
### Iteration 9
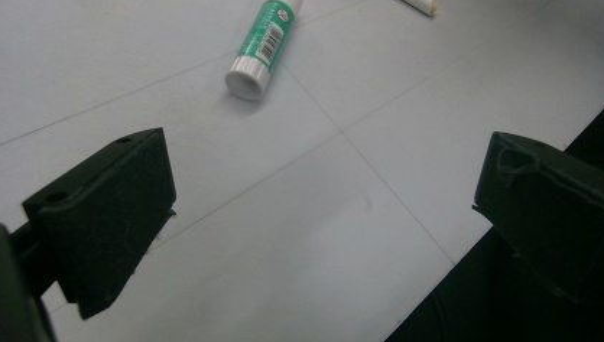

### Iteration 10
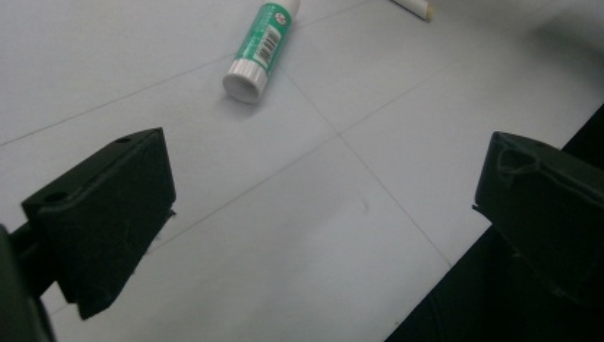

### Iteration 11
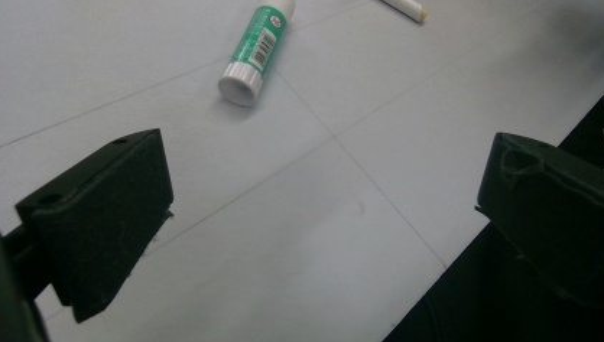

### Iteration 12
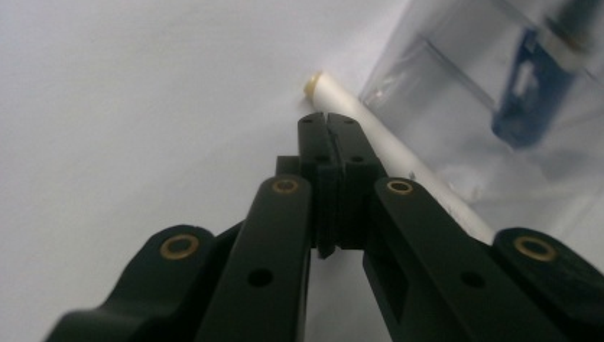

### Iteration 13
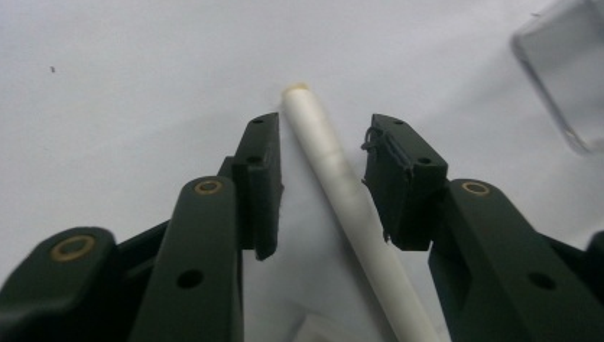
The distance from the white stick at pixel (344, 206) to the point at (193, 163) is 5.7 centimeters.
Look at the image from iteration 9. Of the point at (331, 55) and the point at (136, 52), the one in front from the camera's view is the point at (136, 52).
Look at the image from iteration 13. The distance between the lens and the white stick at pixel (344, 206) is 11.0 centimeters.
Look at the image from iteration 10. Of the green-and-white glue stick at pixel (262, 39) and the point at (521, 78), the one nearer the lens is the green-and-white glue stick at pixel (262, 39).
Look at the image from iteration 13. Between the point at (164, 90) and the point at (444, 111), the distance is 10.9 centimeters.
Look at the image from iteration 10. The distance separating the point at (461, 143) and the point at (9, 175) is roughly 27.7 centimeters.
